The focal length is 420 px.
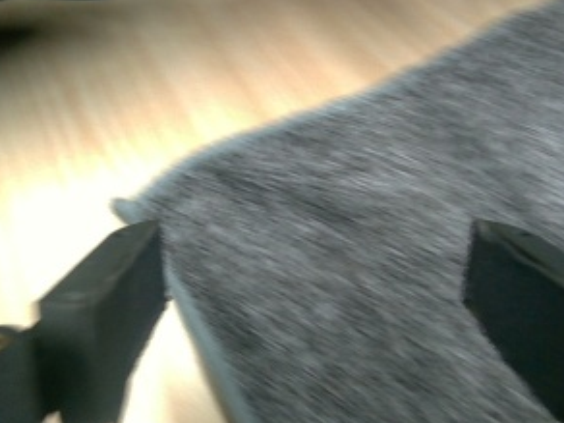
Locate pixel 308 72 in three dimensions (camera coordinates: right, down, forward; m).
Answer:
(0.011, -0.057, 0.172)

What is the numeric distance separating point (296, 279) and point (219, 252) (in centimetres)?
2.7

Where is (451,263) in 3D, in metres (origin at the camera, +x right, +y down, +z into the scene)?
(0.056, 0.017, 0.139)

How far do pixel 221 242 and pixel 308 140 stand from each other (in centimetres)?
5.1

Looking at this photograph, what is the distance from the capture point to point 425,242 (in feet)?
0.466

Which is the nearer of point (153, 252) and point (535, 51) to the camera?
point (153, 252)

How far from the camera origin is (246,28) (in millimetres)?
182

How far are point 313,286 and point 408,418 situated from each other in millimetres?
47

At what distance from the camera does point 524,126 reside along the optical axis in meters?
0.161

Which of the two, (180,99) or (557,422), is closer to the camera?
(557,422)

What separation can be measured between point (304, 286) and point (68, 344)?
0.279 ft

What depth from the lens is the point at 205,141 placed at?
0.159 metres

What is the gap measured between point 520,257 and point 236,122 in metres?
0.114

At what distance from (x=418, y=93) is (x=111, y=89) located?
4.84 inches

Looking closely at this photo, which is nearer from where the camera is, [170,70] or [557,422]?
[557,422]

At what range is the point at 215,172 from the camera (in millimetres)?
153

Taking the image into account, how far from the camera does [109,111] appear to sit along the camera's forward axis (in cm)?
16.4

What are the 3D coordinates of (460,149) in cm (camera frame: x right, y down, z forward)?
(6.7, -2.3, 15.7)

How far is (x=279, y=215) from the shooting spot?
0.478 ft

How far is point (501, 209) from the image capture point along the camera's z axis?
0.147m

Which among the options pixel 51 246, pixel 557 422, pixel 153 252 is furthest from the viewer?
pixel 51 246

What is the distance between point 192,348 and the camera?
128 mm

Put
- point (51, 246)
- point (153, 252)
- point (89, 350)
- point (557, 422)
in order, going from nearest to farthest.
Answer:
1. point (89, 350)
2. point (153, 252)
3. point (557, 422)
4. point (51, 246)
